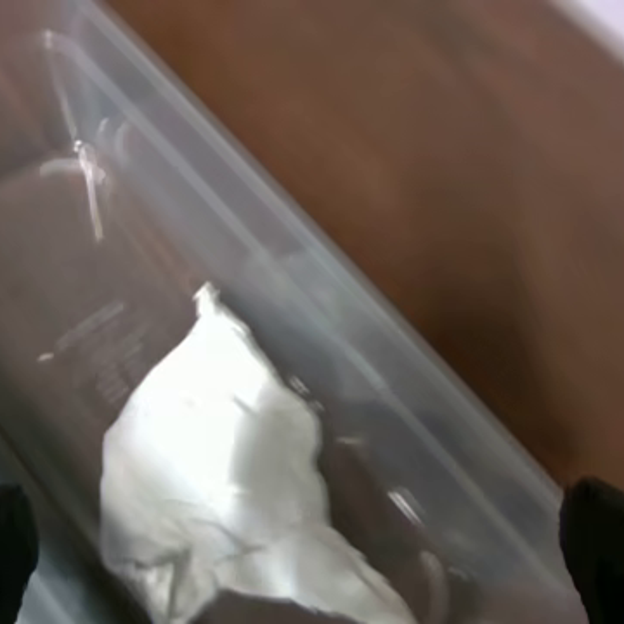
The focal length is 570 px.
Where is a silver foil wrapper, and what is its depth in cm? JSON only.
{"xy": [214, 493], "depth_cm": 21.9}
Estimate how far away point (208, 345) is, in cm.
24.0
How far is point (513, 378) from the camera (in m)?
0.284
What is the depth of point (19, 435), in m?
0.239
